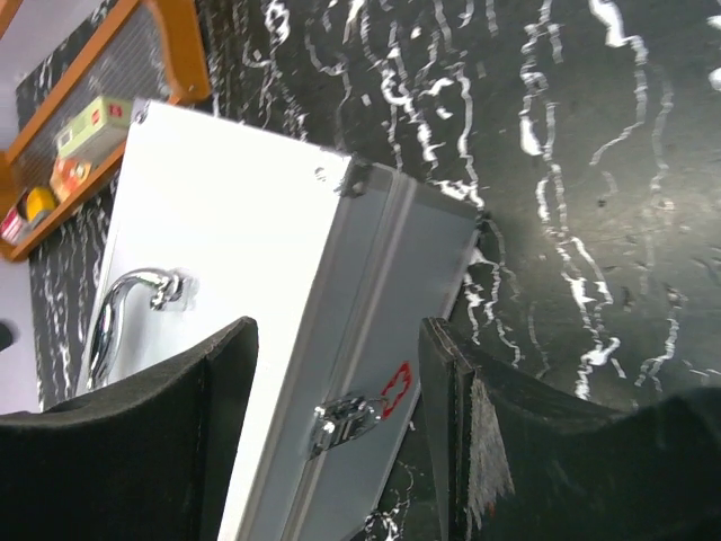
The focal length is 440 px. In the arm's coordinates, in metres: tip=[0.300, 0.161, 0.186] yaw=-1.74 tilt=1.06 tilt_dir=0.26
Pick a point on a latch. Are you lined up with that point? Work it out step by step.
Latch: at (346, 417)
Spot straight below the gripper: (498, 307)
Gap right in the picture ≈ -0.040 m
Gap up in the picture ≈ -0.051 m
Picture right, in the arm's axes = (cos(yaw), sin(yaw)) = (cos(-1.74), sin(-1.74)) = (-0.168, -0.986)
Picture up, in the arm's axes = (-sin(yaw), cos(yaw)) = (0.986, -0.168)
Move = gap right · picture right + gap up · picture up = -0.040 · (-0.168, -0.986) + (-0.051) · (0.986, -0.168) = (-0.044, 0.048) m
Goal = tip + move = (0.300, 0.161) + (-0.044, 0.048) = (0.256, 0.209) m
Distance to move = √((-0.044)² + 0.048²) = 0.065 m
Lined up (within 0.02 m)? 0.065 ≥ 0.02, so no
